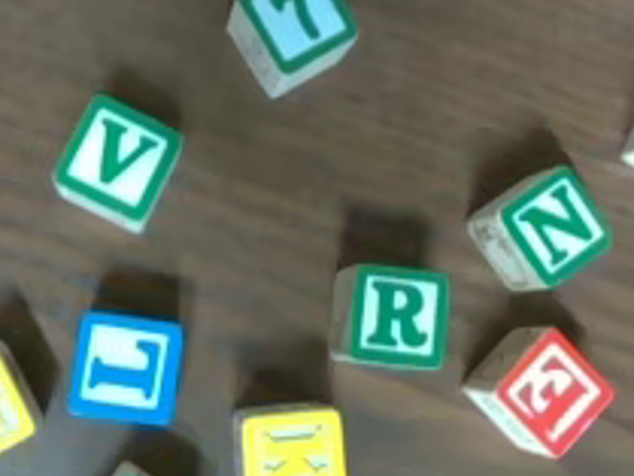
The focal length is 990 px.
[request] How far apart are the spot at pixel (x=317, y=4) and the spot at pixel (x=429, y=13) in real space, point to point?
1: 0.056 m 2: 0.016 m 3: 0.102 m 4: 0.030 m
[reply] 1: 0.056 m
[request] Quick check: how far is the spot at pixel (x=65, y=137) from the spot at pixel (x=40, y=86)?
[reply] 0.019 m.
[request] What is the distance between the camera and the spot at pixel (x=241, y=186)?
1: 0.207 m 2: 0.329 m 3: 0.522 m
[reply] 2: 0.329 m
